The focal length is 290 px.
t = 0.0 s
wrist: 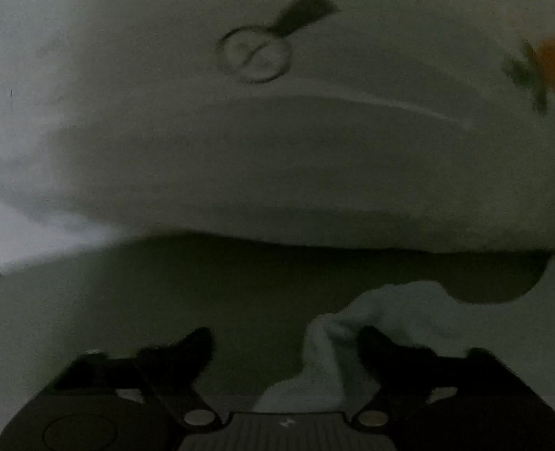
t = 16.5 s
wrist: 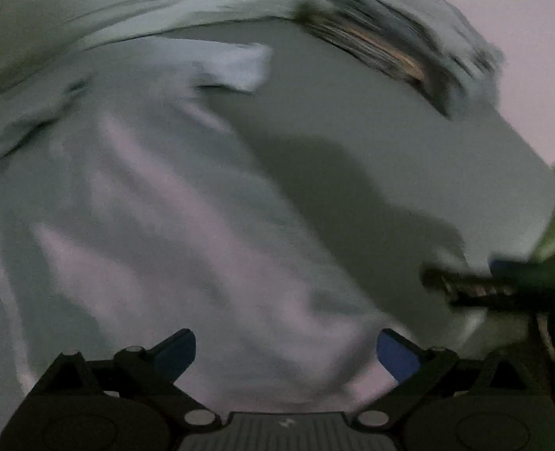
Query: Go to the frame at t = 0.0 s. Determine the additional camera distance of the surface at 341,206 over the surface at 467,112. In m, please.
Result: 0.066 metres.
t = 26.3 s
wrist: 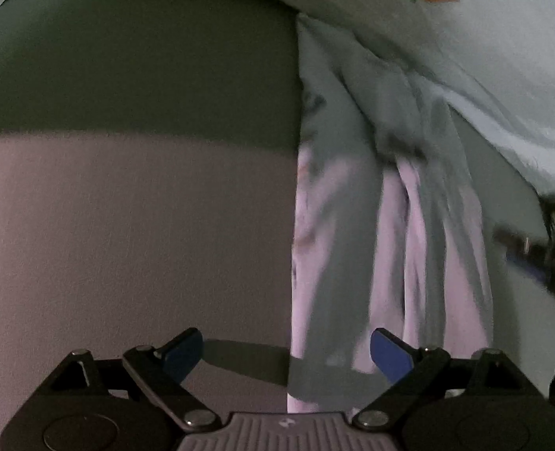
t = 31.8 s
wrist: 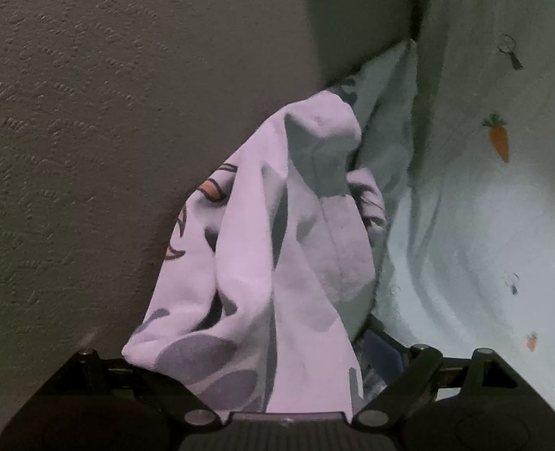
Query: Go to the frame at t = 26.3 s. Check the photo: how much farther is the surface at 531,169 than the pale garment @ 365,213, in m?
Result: 0.301 metres.
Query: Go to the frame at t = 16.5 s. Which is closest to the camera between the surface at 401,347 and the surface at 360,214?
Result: The surface at 401,347.
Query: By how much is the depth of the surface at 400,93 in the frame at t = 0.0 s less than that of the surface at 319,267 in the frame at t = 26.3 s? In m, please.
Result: 0.062 metres.
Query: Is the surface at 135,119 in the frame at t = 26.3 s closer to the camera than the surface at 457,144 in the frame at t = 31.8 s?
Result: Yes.
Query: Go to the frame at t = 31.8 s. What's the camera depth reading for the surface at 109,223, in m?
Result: 0.116 metres.
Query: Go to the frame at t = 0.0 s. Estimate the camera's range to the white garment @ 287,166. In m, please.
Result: 0.200 metres.
